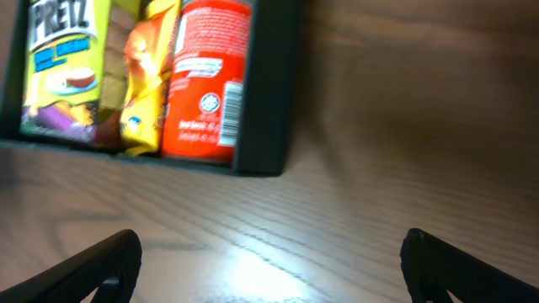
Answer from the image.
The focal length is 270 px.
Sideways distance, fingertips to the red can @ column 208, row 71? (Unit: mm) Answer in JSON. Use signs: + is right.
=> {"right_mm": -34}
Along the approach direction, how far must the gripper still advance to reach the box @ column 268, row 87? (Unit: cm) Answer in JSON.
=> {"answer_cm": 9.7}
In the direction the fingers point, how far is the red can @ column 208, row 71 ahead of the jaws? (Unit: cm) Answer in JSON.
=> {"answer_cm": 8.9}
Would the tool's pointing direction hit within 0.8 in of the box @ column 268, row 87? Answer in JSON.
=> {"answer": false}
